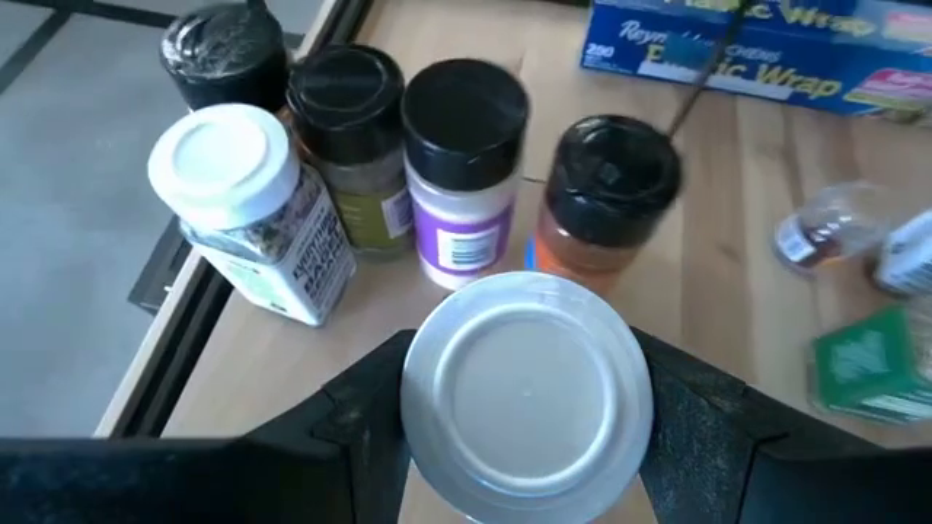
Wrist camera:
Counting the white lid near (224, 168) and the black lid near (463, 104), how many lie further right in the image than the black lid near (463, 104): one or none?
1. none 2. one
1
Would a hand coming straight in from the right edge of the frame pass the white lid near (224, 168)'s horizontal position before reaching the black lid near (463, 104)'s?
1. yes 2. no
2
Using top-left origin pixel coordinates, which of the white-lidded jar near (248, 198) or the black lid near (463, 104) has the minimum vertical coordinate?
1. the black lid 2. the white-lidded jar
1
